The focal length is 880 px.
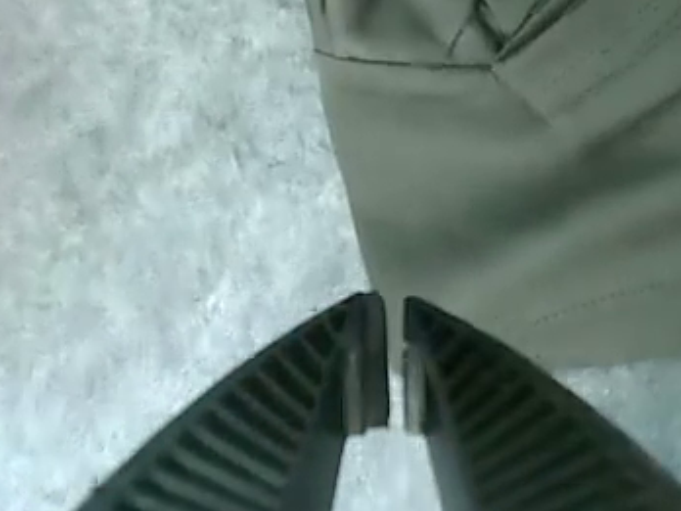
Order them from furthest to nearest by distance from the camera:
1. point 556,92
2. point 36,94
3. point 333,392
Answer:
1. point 36,94
2. point 556,92
3. point 333,392

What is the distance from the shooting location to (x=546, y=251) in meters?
0.209

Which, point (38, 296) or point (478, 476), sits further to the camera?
point (38, 296)

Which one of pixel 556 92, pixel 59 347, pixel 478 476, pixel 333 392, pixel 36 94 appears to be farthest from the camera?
pixel 59 347

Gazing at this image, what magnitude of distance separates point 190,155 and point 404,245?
0.056 meters

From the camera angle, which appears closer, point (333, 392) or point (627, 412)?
point (333, 392)

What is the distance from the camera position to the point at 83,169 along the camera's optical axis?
0.724 feet

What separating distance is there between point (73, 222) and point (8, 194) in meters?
0.017

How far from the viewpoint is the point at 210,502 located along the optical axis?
0.094m

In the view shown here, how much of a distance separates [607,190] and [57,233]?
134mm

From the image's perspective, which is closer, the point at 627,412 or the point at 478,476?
the point at 478,476

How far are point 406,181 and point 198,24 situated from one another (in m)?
0.060

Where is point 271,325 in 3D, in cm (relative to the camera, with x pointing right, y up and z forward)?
(-1.7, -1.8, 23.0)

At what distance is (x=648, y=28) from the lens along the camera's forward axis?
0.178m

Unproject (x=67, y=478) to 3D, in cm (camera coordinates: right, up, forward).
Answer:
(-7.3, -6.0, 25.6)

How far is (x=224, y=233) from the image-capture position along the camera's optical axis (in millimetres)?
222

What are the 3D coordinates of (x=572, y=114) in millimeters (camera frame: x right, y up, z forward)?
(51, 31, 191)

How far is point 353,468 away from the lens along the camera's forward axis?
0.242m

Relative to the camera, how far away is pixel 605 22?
0.179 meters

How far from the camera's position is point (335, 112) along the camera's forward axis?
0.206 meters

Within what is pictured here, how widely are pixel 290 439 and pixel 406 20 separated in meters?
0.120

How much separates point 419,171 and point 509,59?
3.6 centimetres

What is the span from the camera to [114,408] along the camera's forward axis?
24.5 centimetres
